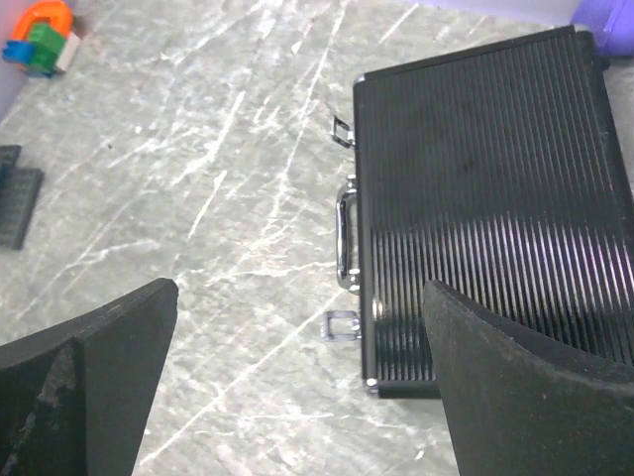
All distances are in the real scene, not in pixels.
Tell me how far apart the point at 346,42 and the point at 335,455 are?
0.453 meters

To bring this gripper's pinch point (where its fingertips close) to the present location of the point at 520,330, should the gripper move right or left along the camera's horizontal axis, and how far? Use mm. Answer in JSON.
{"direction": "right", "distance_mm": 54}

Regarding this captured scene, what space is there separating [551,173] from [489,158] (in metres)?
0.046

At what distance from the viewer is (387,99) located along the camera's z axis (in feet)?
1.300

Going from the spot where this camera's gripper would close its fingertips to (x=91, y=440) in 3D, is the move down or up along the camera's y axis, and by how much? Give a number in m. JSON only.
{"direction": "down", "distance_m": 0.027}

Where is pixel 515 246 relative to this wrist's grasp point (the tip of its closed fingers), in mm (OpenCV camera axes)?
(156, -12, 174)

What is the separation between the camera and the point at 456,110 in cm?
36.9

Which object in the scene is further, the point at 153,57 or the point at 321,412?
the point at 153,57

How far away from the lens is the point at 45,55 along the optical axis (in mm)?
685

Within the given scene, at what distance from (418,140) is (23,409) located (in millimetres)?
352

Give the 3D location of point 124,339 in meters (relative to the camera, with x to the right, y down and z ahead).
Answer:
(-0.049, 0.026, 0.109)

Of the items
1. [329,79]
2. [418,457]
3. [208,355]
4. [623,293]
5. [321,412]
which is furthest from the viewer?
[329,79]

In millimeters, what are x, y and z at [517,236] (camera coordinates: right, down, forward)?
(151, -1, 325)

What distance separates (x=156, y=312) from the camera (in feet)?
0.430

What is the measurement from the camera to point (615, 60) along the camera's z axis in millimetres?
396

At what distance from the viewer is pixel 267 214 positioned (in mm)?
488

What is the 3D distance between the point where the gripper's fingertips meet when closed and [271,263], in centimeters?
32.3

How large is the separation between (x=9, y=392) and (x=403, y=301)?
0.297 metres

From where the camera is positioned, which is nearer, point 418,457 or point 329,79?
point 418,457

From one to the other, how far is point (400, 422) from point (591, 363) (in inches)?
12.93

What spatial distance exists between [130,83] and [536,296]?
619 millimetres

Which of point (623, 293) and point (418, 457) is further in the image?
point (418, 457)

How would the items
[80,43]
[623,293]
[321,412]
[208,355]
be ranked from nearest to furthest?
[623,293] < [321,412] < [208,355] < [80,43]

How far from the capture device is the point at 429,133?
37.3 cm

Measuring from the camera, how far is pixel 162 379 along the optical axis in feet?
1.563

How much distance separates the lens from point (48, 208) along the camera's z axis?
0.632 m

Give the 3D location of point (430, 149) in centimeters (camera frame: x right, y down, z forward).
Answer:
(9.7, -7.6, 36.8)
